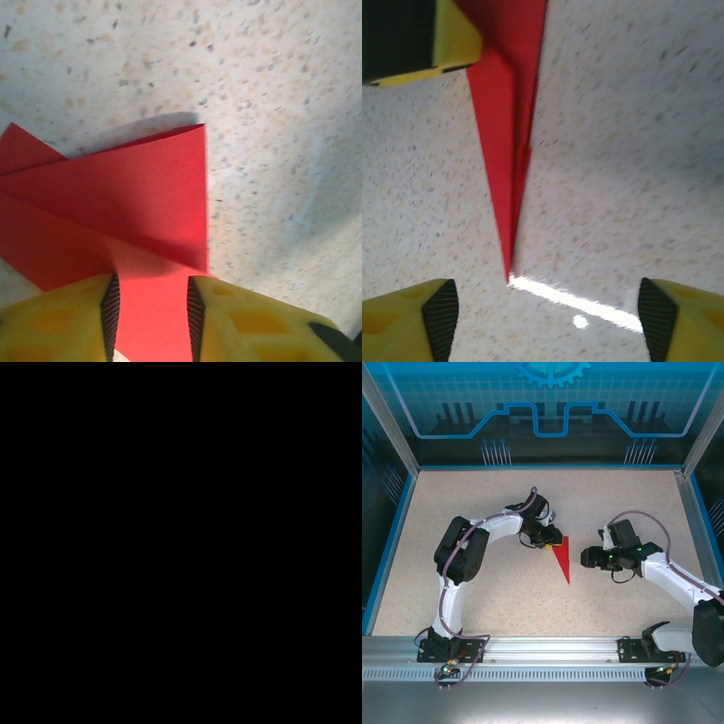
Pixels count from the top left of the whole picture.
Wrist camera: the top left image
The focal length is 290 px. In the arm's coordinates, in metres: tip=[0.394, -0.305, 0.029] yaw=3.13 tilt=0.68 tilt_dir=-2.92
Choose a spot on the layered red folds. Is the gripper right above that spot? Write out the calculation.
Layered red folds: at (135, 189)
Where the gripper would land: (132, 270)
Offset right in the image ≈ 0.003 m
Offset up in the image ≈ 0.029 m
Image right, in the arm's axes = (cos(yaw), sin(yaw)) = (cos(3.13), sin(3.13)) = (-1.000, 0.012)
Image up, in the arm's axes = (-sin(yaw), cos(yaw)) = (-0.012, -1.000)
Move = offset right * image right + offset up * image up = 0.003 * (-1.000, 0.012) + 0.029 * (-0.012, -1.000) = (-0.003, -0.029) m
Target = tip + move = (0.394, -0.305) + (-0.003, -0.029) = (0.391, -0.334) m
Length of the move = sqrt((-0.003)^2 + (-0.029)^2) = 0.029 m
Lined up (within 0.02 m)? 0.029 >= 0.02, so no
